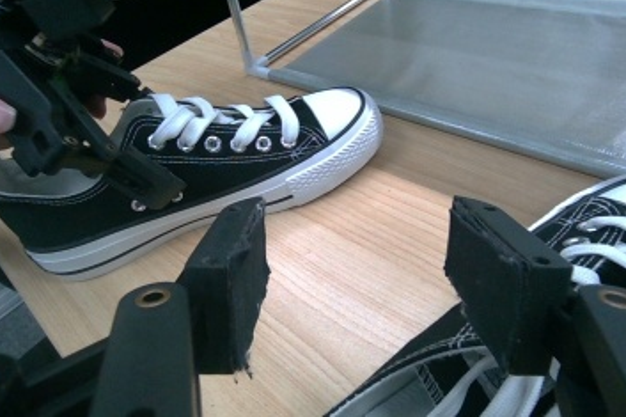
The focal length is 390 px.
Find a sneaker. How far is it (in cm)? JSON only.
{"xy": [275, 153], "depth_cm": 24.5}
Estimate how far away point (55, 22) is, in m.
0.182
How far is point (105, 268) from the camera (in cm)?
25.5
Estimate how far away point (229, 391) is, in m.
0.193
